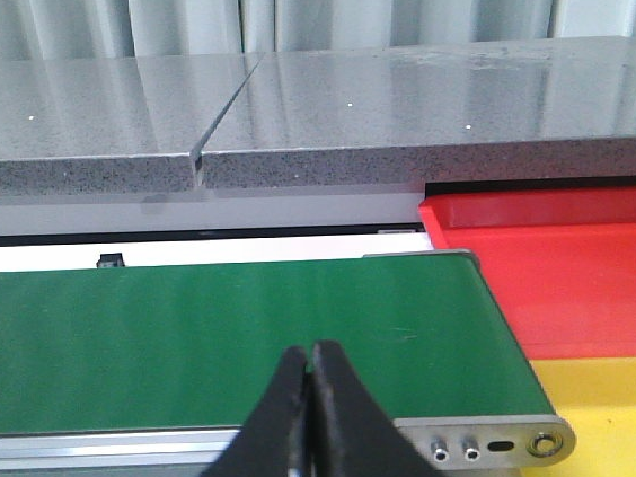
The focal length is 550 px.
In this picture, the yellow tray at column 614, row 400 is left of the gripper or right?
right

Please tell me how far I should go up or down in the tool frame to center on the yellow tray at column 614, row 400. [cm] Just the number. Count down as positive.
14.1

distance from camera to the red tray at column 575, row 259? [cm] Just the number.
49.8

sideways offset the red tray at column 575, row 259 vs gripper
[cm] Just the number. Use signs: + is right.
23.5

How far must you still advance to be level with the yellow tray at column 614, row 400? [cm] Just the number.
18.5

